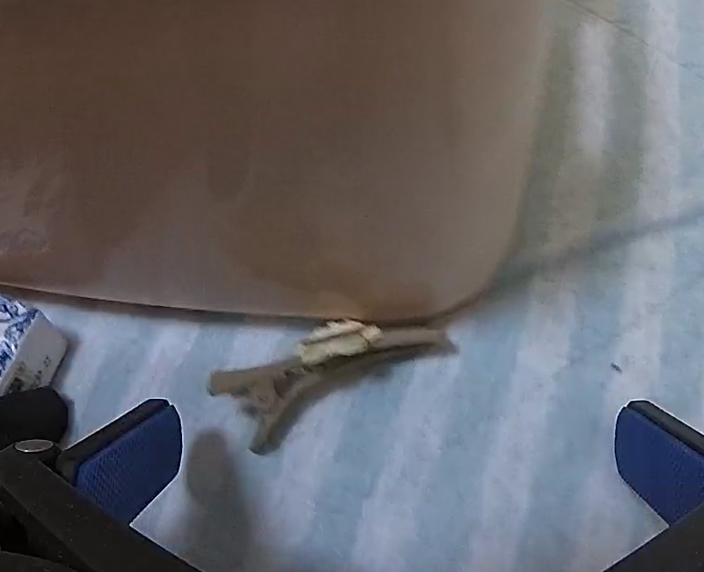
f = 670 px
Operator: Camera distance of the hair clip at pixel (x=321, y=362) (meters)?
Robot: about 0.163m
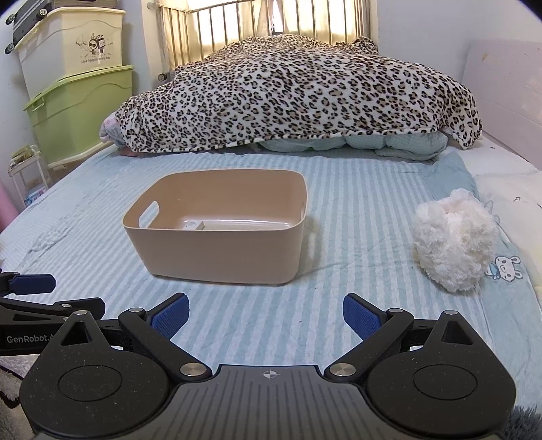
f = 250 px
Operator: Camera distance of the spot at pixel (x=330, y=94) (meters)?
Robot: about 0.677m
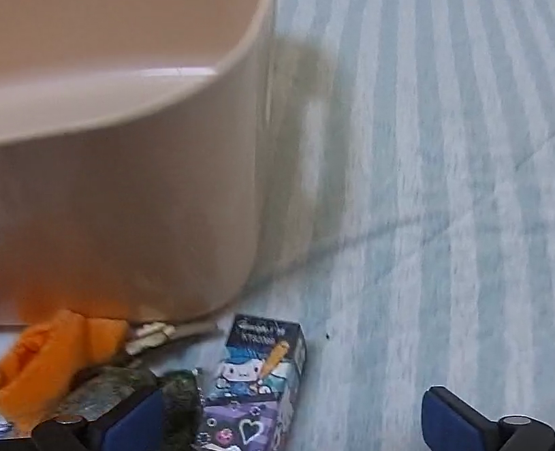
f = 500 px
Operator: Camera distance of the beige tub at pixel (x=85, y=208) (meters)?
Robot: about 0.131m
